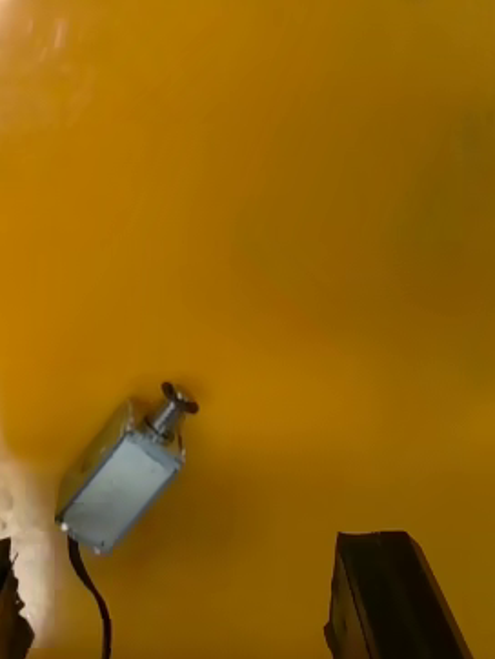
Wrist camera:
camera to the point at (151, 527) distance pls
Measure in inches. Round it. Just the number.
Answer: 5
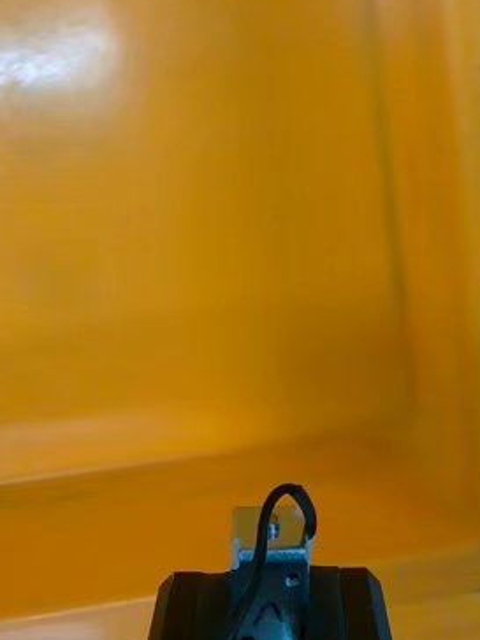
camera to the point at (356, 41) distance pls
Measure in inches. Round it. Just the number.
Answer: 8
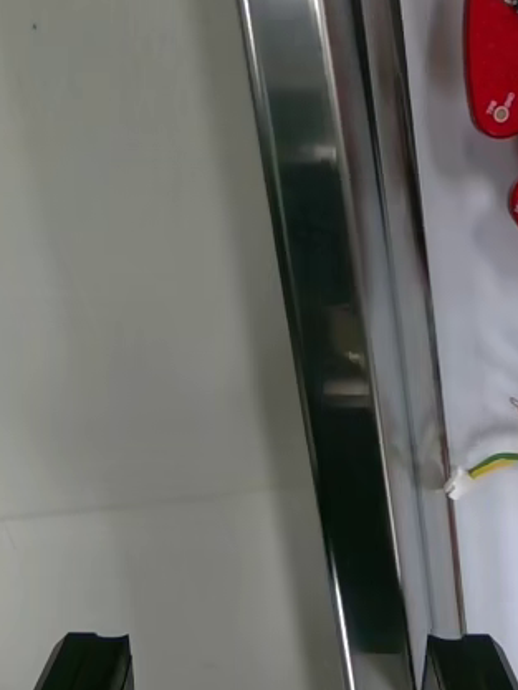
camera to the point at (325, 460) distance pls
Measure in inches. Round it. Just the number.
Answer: 4
